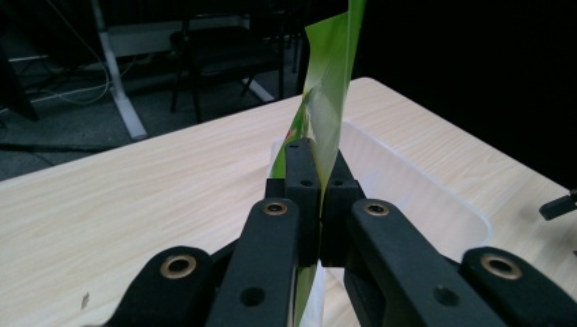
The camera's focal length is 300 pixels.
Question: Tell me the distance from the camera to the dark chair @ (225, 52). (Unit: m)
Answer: About 1.25 meters.

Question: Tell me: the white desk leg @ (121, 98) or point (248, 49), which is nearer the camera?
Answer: Point (248, 49).

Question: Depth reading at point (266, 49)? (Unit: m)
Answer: About 1.33 meters.

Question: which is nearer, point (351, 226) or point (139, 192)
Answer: Point (351, 226).

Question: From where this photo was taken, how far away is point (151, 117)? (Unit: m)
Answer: About 1.54 meters.

